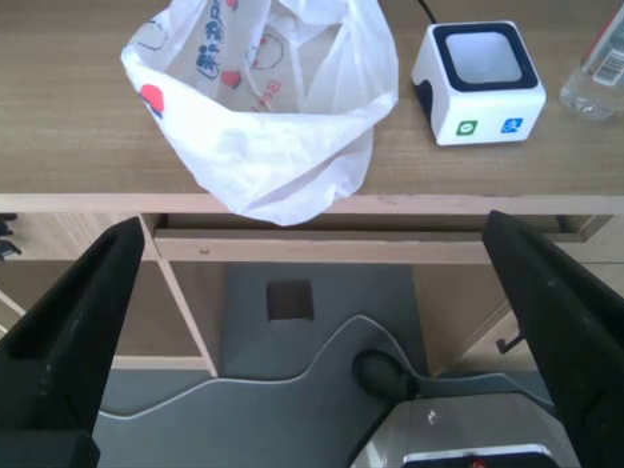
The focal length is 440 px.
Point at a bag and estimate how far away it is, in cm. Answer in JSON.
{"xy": [263, 75], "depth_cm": 50.1}
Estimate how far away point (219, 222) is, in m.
0.529
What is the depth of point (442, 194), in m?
0.414
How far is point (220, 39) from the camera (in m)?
0.477
